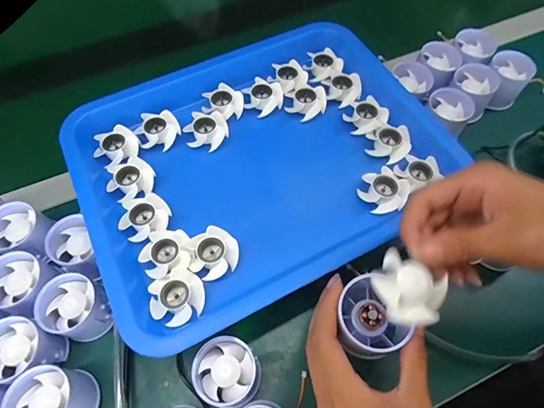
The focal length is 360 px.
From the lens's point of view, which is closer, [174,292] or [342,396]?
[342,396]

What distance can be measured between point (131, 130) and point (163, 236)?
0.138m

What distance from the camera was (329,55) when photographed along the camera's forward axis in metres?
0.412

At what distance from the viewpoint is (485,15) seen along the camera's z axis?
1.209 m

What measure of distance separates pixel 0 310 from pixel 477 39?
0.623 metres

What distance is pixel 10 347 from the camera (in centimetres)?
30.7

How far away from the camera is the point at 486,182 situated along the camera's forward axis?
216 mm

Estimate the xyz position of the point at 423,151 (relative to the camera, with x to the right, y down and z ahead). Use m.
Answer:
(0.151, -0.052, 0.357)

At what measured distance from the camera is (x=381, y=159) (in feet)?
1.161

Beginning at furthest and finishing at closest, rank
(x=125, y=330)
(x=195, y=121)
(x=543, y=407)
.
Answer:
(x=543, y=407) > (x=195, y=121) > (x=125, y=330)

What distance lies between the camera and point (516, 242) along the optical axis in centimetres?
20.5

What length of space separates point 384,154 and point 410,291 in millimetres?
175

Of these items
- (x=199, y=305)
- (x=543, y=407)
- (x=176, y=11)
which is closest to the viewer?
(x=199, y=305)

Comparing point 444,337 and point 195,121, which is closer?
point 195,121

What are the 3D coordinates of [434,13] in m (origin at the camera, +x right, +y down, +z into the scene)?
(0.556, -0.652, 1.225)

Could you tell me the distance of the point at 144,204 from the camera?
1.049 ft

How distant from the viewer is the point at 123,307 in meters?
0.270

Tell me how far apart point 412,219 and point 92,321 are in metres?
0.283

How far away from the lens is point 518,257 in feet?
0.676

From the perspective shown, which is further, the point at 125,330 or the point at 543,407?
the point at 543,407

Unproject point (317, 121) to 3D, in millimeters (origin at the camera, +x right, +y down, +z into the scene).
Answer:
(49, -89, 385)

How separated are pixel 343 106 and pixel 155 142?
20.3 centimetres
